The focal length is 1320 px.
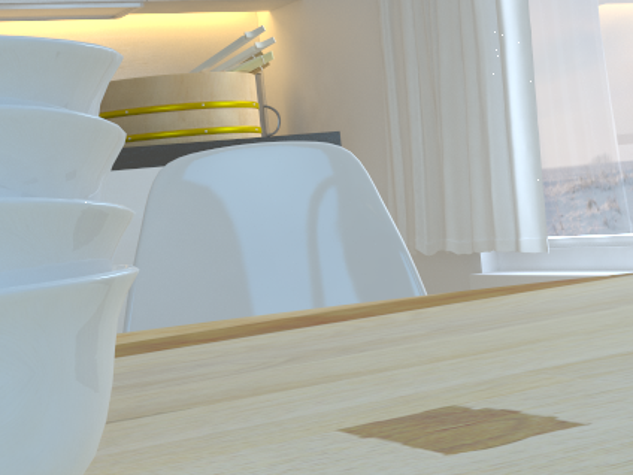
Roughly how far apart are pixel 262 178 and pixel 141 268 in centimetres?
19

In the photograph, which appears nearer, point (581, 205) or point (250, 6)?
point (581, 205)

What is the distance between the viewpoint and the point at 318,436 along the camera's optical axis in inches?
21.6

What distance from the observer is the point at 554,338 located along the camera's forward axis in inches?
31.0

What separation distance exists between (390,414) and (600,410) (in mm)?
97

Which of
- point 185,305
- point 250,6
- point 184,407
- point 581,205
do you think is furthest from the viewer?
point 250,6

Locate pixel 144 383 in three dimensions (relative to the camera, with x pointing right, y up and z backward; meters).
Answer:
(-0.10, -0.09, -0.79)

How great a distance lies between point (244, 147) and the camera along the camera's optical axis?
65.3 inches

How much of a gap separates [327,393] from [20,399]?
0.29 meters

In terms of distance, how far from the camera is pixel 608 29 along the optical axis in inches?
139

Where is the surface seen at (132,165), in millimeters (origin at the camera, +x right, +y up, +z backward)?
(-330, 130, -2392)

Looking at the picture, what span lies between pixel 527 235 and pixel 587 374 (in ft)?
9.94

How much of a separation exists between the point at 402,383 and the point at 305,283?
0.96 meters

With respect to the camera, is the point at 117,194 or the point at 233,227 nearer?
the point at 233,227

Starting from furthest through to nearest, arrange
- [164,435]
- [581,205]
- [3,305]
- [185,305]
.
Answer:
[581,205], [185,305], [164,435], [3,305]

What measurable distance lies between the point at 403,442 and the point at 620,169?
314cm

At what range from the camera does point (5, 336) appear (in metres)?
0.38

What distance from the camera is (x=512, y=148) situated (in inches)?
143

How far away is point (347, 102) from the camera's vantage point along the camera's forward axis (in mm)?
4620

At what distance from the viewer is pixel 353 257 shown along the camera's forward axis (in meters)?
1.64

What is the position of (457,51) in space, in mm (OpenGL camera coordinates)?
(410, 539, -3823)

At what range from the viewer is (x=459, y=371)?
70cm

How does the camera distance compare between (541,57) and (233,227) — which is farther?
(541,57)
